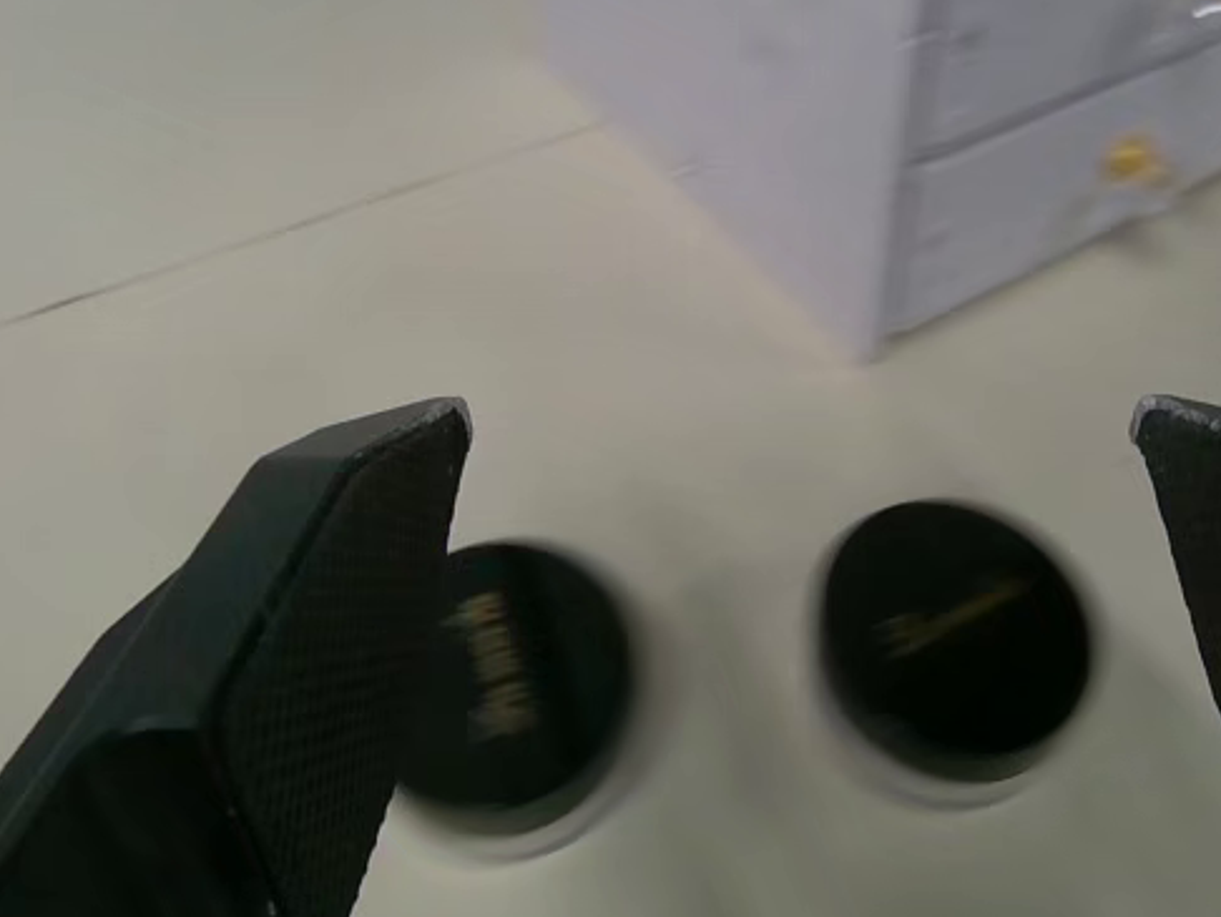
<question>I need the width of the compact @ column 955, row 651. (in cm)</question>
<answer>5.0 cm.</answer>
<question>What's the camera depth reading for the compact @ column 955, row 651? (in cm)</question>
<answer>17.9 cm.</answer>
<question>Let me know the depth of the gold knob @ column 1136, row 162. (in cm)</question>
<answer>25.7 cm.</answer>
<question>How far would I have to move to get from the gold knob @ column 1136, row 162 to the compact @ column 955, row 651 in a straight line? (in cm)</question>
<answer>14.6 cm.</answer>
